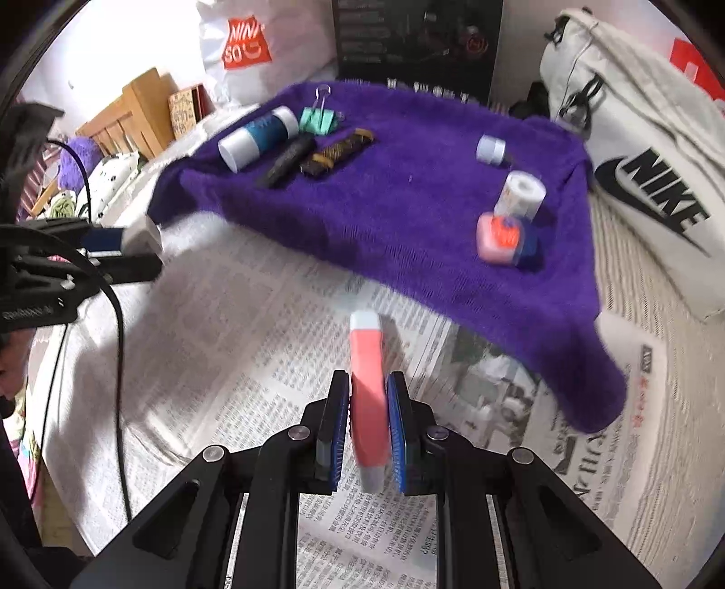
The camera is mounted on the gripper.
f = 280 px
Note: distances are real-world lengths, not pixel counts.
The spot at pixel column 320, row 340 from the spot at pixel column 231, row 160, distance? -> About 18.9 centimetres apart.
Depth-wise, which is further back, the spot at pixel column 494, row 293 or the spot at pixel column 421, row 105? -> The spot at pixel column 421, row 105 is further away.
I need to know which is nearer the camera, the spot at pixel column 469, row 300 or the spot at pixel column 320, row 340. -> The spot at pixel column 469, row 300, by the look of it.
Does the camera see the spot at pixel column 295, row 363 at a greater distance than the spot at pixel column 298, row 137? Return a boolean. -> False
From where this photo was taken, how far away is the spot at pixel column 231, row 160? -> Roughly 20.4 centimetres from the viewpoint.
